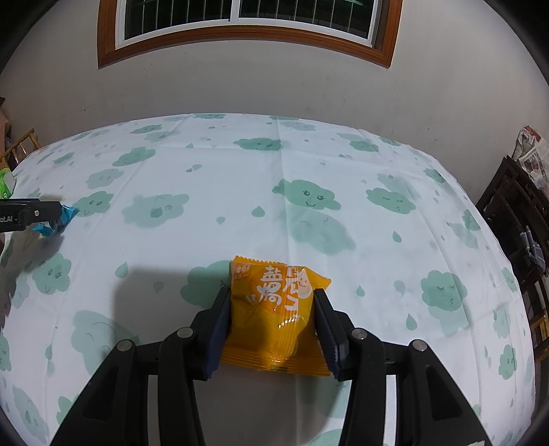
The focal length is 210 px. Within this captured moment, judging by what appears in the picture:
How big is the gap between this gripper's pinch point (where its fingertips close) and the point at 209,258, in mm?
52

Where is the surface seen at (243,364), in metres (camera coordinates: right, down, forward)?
(-0.014, 0.066, 0.094)

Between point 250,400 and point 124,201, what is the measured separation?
206 mm

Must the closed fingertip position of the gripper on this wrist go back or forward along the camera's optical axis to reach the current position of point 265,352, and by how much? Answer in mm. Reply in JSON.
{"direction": "back", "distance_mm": 36}

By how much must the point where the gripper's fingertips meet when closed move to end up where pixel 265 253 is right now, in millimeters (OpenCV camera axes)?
(-4, -25, 25)

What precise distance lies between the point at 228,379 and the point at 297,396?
4.0 centimetres

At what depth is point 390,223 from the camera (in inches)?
7.54

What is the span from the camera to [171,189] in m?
0.192

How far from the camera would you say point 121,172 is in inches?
8.28

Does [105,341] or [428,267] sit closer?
[105,341]

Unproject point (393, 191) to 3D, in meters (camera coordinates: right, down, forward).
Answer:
(0.159, -0.059, 0.233)

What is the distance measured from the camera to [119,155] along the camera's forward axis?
0.238m

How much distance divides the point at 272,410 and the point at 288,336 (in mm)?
47

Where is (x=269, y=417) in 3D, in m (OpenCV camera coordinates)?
(0.000, 0.097, 0.083)

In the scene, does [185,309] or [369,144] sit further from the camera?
[369,144]

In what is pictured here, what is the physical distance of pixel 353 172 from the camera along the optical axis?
0.248m

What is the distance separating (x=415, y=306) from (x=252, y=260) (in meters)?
0.133

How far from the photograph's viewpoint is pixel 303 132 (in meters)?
0.317

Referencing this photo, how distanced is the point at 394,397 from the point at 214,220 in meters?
0.190

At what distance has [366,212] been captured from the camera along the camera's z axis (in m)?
0.197

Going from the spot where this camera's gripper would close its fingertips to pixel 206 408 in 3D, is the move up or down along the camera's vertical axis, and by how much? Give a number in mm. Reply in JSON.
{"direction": "down", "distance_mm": 56}

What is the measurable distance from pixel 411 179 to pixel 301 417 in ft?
1.094

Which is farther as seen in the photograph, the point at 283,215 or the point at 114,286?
the point at 283,215

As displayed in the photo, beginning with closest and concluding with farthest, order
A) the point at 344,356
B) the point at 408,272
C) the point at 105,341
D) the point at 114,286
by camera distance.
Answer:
the point at 344,356 → the point at 105,341 → the point at 114,286 → the point at 408,272

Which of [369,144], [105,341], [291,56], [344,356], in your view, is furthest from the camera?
[291,56]

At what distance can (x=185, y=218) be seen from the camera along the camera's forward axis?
0.169m

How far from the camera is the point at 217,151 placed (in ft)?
0.812
